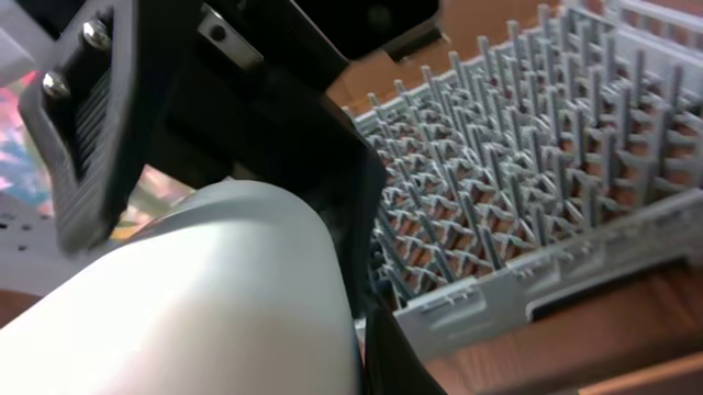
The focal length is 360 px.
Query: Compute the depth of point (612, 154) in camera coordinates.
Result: 16.5 in.
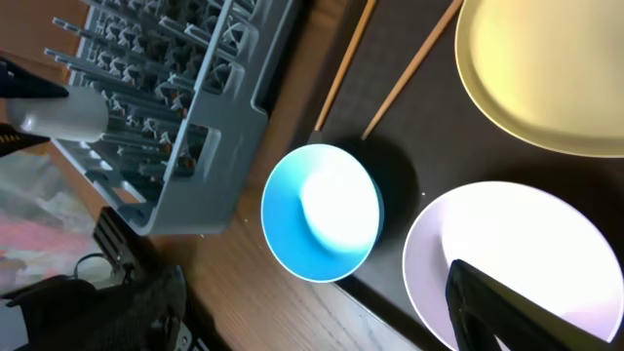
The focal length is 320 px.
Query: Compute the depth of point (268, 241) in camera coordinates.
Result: 11.7 in.
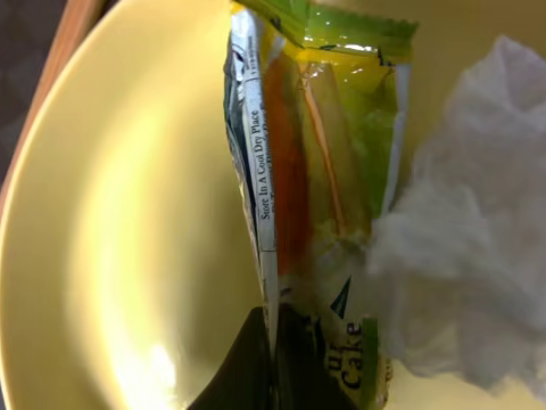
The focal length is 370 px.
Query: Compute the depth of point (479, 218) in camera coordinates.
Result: 3.7 in.
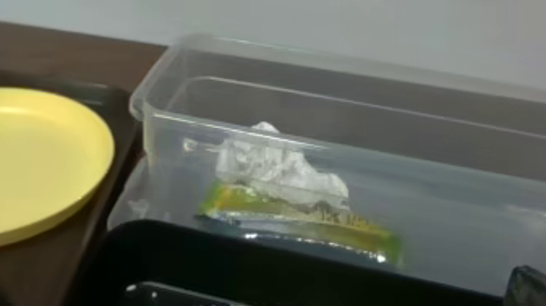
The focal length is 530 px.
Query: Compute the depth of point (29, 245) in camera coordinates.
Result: 12.4 in.
